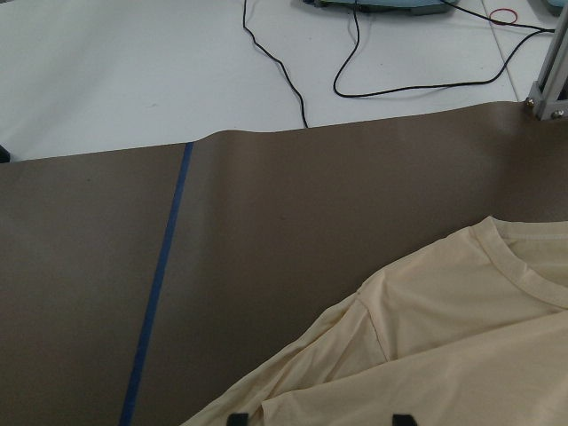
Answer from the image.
Can you tell me which is farther away, point <377, 183> or point <355, 392>?
Answer: point <377, 183>
Say whether point <10, 50> is located less than 1800 mm from the camera that shot this. (Y/N)
Answer: Y
how far away is point <494, 35> from the camera in this shot
Measure in mm. Just the number.
Answer: 627
How far are point <355, 392> and point <10, 50> from each other in mm? Just the number.
Answer: 1056
Check which of point <503, 189> and point <529, 294> is farther from the camera.
Answer: point <503, 189>
